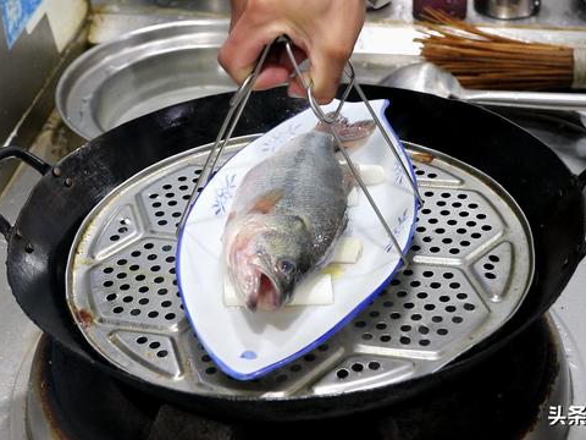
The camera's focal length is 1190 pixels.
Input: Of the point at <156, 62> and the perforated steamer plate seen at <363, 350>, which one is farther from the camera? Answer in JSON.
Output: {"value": "point at <156, 62>"}
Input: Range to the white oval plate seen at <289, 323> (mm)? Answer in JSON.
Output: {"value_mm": 839}
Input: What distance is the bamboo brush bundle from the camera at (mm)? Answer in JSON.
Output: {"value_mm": 1228}
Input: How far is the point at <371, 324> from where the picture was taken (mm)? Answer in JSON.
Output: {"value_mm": 875}
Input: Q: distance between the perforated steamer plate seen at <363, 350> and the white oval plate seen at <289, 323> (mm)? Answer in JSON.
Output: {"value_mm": 59}
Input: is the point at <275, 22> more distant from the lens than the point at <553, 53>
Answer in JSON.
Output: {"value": false}
